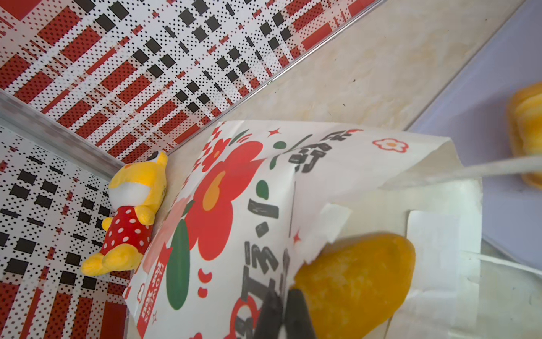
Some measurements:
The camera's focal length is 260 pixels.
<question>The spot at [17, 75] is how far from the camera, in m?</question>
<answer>About 0.445 m.</answer>
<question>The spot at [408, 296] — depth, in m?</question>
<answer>About 0.223 m.</answer>
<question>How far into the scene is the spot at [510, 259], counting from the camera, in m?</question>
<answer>About 0.211 m.</answer>
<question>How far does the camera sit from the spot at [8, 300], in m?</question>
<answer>About 0.360 m.</answer>
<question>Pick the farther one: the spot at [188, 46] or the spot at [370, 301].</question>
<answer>The spot at [188, 46].</answer>
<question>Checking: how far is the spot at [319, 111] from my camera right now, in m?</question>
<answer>About 0.414 m.</answer>
